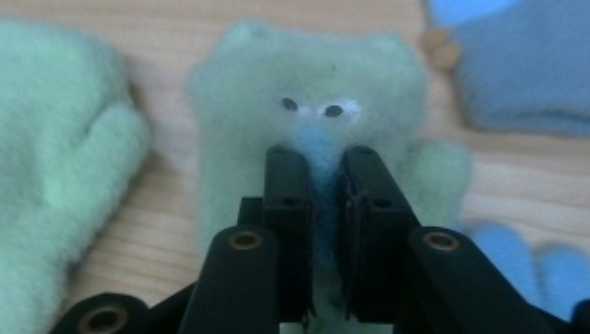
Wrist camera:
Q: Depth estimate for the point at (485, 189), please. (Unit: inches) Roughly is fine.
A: 6 inches.
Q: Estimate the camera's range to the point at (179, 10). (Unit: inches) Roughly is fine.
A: 7 inches.
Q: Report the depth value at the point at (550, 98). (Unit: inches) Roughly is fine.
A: 6 inches.
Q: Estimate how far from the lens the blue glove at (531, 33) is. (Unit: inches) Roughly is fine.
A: 6 inches.
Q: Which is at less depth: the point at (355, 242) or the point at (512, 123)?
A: The point at (355, 242).
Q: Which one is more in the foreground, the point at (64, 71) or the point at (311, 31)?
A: The point at (64, 71).
